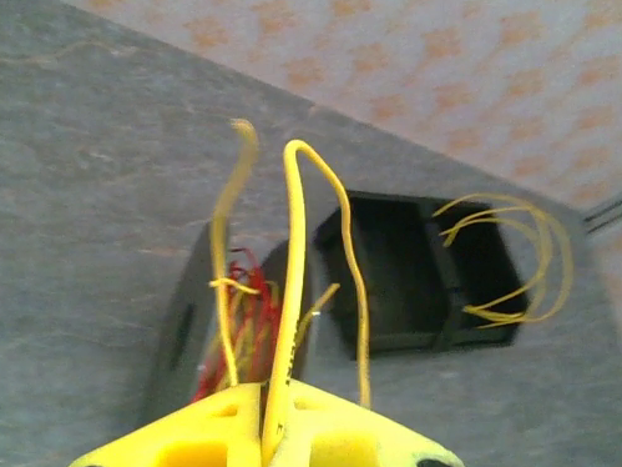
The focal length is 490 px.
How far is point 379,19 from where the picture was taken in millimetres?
624

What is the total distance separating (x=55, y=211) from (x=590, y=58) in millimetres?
689

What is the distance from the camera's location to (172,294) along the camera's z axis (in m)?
0.486

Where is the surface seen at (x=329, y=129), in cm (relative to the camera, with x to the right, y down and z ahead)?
(2.6, -15.2, 71.9)

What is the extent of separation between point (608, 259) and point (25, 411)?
0.949 metres

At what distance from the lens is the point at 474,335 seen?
602 millimetres

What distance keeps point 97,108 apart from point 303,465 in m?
0.568

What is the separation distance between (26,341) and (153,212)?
0.180 metres

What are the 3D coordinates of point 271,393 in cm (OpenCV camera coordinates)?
(-0.7, 2.6, 8.1)

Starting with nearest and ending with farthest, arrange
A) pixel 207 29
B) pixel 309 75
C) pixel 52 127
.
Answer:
pixel 52 127
pixel 207 29
pixel 309 75

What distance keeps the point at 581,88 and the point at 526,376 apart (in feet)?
1.335

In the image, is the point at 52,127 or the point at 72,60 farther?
the point at 72,60

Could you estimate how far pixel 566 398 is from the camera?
0.685m

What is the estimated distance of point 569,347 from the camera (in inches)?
29.13

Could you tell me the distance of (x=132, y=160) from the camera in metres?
0.535

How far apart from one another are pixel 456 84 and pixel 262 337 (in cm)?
52.8

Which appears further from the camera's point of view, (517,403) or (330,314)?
(517,403)

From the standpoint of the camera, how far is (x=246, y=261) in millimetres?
544

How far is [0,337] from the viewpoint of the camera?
1.293ft

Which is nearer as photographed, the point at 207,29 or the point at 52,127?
the point at 52,127

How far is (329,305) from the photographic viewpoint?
0.569 meters

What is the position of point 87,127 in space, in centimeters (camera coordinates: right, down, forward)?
(-25.0, -11.8, 52.7)

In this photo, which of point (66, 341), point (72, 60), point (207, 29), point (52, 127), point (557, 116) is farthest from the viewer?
point (557, 116)
